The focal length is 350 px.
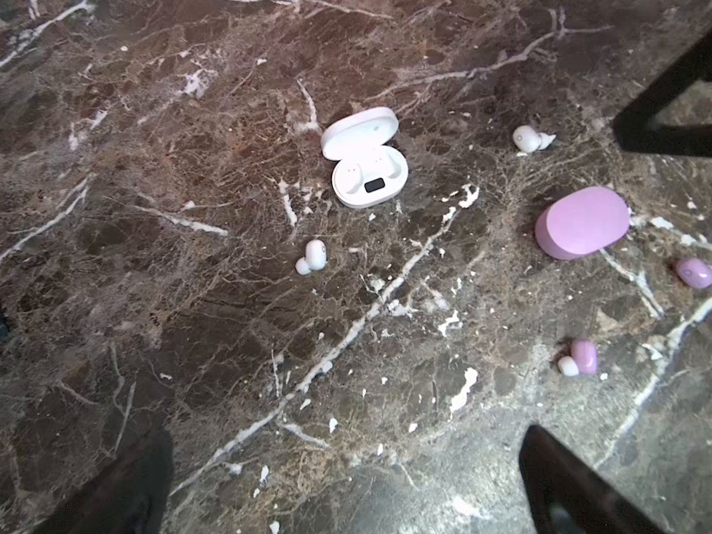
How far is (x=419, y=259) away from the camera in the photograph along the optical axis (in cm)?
27.7

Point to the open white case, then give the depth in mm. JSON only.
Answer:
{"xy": [363, 159], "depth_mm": 274}

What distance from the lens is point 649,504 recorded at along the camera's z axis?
243 mm

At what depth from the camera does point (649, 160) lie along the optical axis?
0.290 meters

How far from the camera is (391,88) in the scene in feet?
1.009

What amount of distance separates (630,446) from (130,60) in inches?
19.58

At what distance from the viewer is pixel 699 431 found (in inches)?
9.89

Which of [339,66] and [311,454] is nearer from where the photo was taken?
[311,454]

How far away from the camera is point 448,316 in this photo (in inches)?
10.56

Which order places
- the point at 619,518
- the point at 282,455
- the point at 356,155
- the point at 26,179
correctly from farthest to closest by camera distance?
the point at 26,179 > the point at 356,155 > the point at 282,455 > the point at 619,518

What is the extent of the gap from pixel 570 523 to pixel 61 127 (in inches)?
16.63

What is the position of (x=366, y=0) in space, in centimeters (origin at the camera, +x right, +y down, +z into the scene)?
(0.9, -24.0, 32.8)

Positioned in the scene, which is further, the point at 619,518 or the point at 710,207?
the point at 710,207

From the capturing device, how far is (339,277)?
0.275m

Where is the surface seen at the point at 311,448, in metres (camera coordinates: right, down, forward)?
(-0.032, 0.116, 0.252)

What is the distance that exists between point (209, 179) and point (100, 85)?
0.148 meters

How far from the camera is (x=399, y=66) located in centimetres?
31.2

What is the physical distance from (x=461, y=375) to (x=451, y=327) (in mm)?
31
